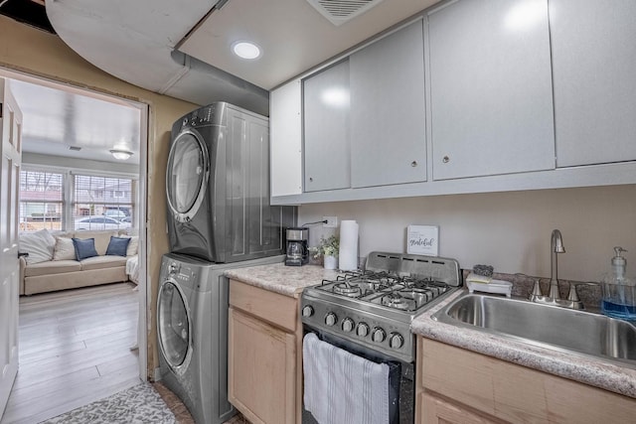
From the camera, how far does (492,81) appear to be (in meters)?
1.11

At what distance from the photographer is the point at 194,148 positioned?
186 centimetres

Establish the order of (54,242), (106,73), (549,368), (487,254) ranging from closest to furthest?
(549,368)
(487,254)
(106,73)
(54,242)

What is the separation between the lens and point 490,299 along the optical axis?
1236 mm

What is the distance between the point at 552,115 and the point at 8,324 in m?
3.22

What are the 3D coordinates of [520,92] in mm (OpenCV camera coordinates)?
(754, -445, 1043)

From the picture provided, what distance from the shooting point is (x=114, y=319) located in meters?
3.42

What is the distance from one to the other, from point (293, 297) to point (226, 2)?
1.38 metres

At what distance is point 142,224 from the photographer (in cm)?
219

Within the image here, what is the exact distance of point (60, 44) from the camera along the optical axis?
182 cm

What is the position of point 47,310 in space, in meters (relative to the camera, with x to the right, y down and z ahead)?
(-3.58, 1.30, 3.70)

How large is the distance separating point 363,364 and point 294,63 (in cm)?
166

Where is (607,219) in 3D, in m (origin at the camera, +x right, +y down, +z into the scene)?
(1.15, 0.03, 1.11)

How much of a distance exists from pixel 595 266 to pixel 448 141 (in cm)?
78

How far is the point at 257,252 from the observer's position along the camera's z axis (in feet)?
6.45

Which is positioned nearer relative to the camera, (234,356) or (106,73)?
(234,356)

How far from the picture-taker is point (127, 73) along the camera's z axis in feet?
6.31

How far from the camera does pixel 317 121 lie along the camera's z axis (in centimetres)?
176

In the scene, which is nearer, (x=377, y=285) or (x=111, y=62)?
(x=377, y=285)

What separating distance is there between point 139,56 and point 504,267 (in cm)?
235

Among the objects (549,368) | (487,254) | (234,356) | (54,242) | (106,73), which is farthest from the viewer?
(54,242)

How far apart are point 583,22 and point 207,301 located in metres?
2.07

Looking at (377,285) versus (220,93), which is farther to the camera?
(220,93)
